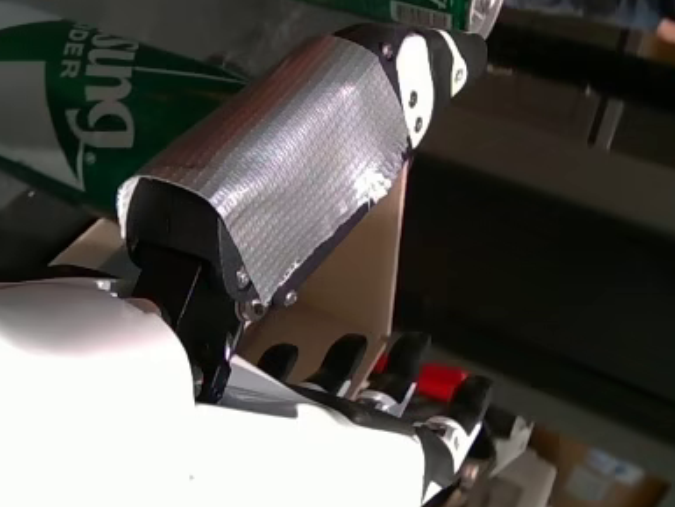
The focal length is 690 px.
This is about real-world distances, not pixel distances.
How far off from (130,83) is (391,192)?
0.247 m

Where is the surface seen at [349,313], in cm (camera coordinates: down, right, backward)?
(4.3, 0.9, -51.8)

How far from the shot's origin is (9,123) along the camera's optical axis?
0.613 feet

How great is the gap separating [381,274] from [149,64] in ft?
0.990

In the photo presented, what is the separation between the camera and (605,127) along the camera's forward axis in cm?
195.5

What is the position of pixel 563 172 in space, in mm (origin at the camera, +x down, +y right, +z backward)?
(-248, 692, -2099)

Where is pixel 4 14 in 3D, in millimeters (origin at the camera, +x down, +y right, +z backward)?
(-71, -99, -198)

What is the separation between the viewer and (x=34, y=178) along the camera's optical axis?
0.196m

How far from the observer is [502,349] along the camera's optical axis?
2903mm

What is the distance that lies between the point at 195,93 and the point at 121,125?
0.021 meters

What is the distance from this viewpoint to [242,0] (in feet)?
1.178

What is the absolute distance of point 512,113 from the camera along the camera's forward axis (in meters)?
2.054

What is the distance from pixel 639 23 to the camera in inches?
59.16

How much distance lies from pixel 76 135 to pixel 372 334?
0.362m

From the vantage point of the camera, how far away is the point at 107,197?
18.7cm

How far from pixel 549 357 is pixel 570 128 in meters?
1.192

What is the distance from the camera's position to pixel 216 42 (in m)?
0.351
